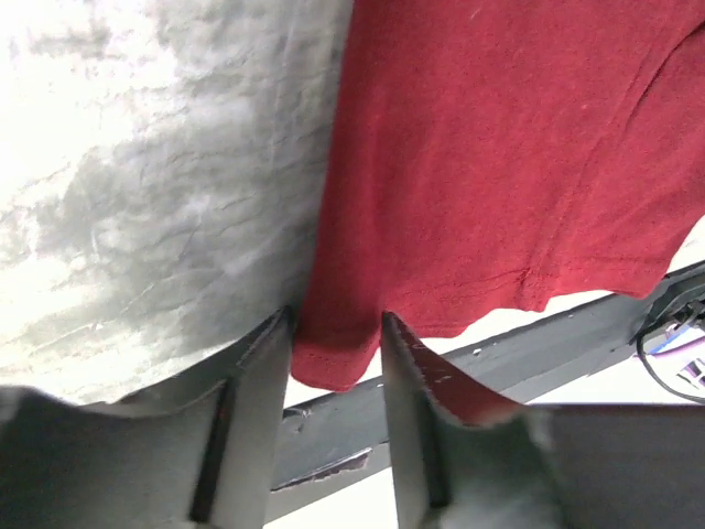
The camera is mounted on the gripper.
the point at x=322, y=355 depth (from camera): 15.1 centimeters
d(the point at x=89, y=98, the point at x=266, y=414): 7.9 centimeters
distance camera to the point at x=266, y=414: 10.8 centimeters
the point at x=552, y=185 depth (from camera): 16.0 centimeters
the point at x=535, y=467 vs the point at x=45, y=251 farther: The point at x=45, y=251
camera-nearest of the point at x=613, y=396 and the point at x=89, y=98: The point at x=89, y=98
